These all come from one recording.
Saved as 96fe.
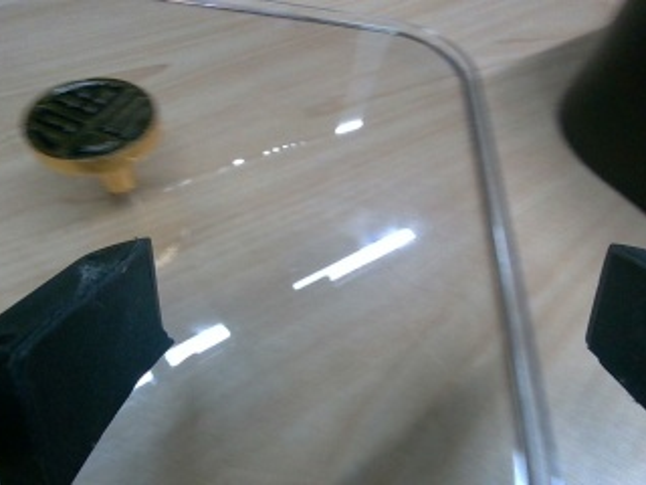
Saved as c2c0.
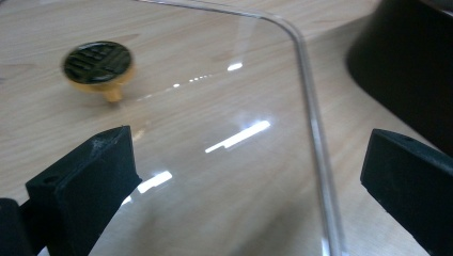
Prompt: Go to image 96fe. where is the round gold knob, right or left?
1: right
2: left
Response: 2

